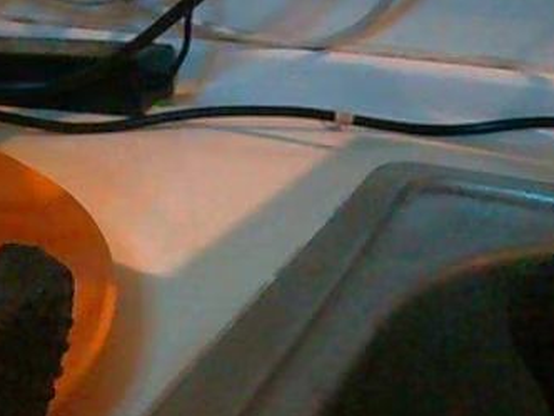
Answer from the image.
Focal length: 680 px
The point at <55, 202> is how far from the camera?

214 millimetres.

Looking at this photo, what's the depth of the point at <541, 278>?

98 millimetres.

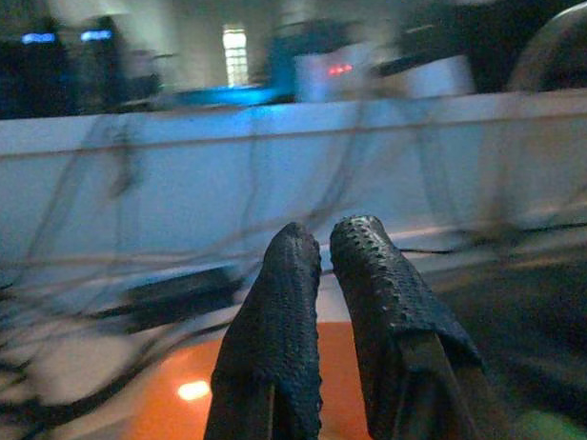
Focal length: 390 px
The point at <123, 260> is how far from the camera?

463 millimetres.

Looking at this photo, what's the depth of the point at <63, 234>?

436 millimetres.

